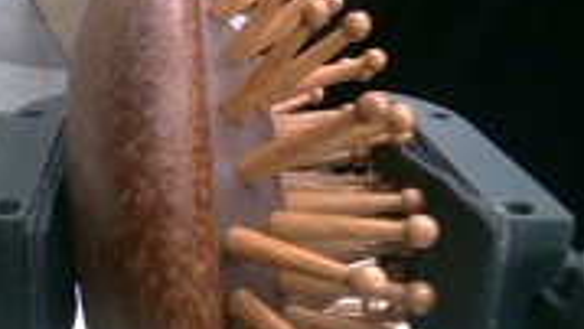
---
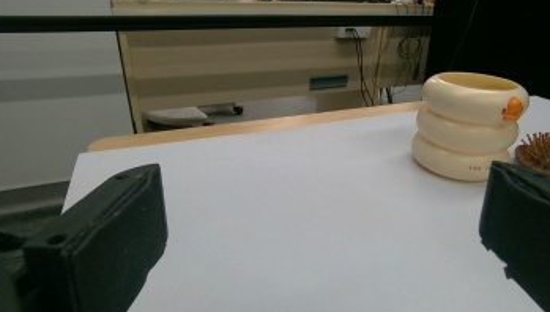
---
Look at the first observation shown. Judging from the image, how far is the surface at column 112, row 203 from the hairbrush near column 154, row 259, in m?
distance from the surface at column 112, row 203 to the hairbrush near column 154, row 259 is roughly 0.008 meters

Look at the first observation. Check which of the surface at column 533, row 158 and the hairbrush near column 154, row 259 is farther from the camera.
Between the surface at column 533, row 158 and the hairbrush near column 154, row 259, the more distant from the lens is the surface at column 533, row 158.

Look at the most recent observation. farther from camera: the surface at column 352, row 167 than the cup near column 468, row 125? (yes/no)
Yes

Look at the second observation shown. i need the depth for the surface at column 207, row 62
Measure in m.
In camera coordinates, the surface at column 207, row 62 has a depth of 1.440 meters.

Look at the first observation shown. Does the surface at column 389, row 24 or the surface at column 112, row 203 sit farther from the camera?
Between the surface at column 389, row 24 and the surface at column 112, row 203, the object deeper in the scene is the surface at column 389, row 24.

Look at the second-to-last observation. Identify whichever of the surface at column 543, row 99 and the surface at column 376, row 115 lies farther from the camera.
Checking the surface at column 543, row 99 against the surface at column 376, row 115, the farther from the camera turns out to be the surface at column 543, row 99.

